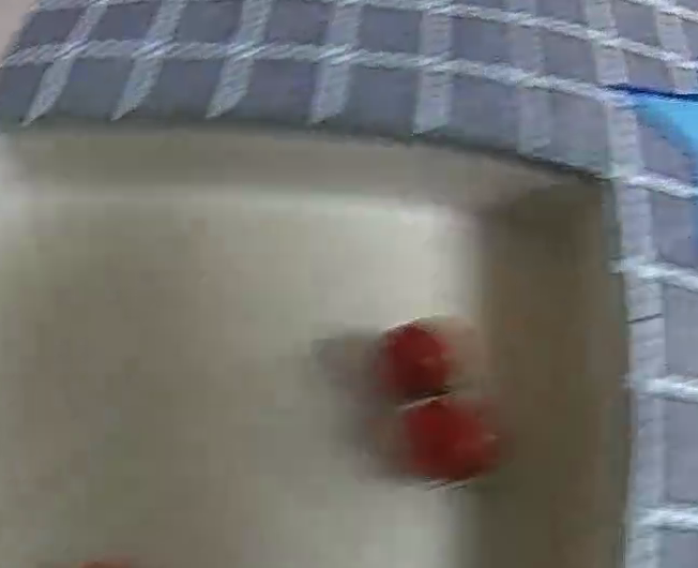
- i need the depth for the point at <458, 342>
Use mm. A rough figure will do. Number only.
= 199
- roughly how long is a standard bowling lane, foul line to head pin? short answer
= 60 feet, about 18.3 m
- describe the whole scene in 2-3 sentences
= A pale, shallow tray or box sits on a grey cloth with a white checked pattern. Two blurry red, roundish objects are close together inside it, and a bit of something orange-red shows at the bottom edge. A blue item is partly visible at the right edge.
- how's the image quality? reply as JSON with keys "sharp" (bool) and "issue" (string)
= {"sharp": false, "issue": "blur"}
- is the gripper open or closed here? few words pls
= can't tell, gripper isn't clearly visible
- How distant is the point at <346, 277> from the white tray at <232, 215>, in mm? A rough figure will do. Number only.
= 45
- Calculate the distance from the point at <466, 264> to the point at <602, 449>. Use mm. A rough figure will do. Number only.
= 77
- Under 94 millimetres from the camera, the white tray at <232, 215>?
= no
